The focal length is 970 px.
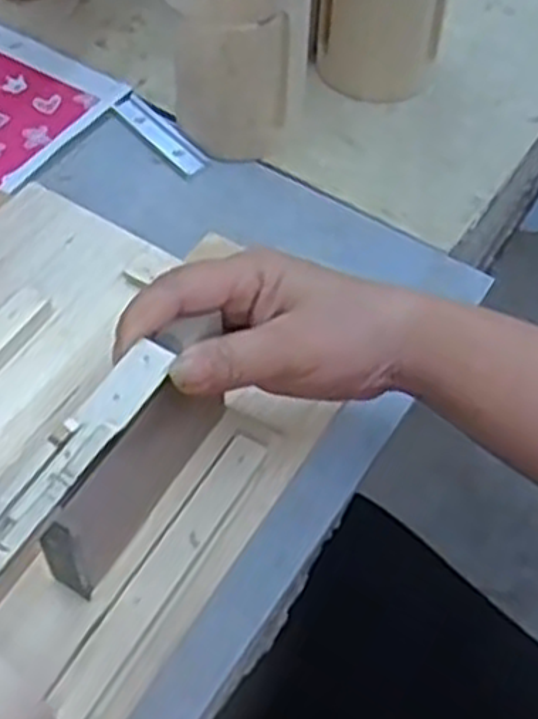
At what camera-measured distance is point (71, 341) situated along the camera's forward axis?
0.46 metres

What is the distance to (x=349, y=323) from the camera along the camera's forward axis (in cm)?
36.7

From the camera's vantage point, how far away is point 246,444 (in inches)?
16.53

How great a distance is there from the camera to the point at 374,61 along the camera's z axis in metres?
0.58

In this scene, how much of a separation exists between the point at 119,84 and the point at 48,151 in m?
0.07

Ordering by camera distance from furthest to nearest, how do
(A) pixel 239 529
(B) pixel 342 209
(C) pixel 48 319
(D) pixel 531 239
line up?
(D) pixel 531 239
(B) pixel 342 209
(C) pixel 48 319
(A) pixel 239 529

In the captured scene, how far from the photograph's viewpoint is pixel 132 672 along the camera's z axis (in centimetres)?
38.1

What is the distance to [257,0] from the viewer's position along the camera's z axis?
0.49 m

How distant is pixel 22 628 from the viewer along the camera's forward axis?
1.262 ft

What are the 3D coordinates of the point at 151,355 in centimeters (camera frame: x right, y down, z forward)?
(-4.3, -0.2, 35.6)

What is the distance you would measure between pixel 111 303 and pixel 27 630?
0.16m

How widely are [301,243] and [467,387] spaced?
0.20 meters

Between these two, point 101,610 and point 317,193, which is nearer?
point 101,610

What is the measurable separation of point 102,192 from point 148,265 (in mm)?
106

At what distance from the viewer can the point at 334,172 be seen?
0.57m

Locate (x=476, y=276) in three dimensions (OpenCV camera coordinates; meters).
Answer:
(0.114, -0.046, 0.536)

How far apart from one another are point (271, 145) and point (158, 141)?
2.82 inches

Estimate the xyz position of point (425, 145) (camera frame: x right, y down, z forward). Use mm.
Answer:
(96, -131, 586)

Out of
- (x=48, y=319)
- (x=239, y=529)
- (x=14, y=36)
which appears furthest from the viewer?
(x=14, y=36)

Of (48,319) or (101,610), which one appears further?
(48,319)

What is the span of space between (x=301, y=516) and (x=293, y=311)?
11.5 centimetres

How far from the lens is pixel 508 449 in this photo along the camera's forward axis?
39.2 cm

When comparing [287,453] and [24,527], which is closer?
[24,527]
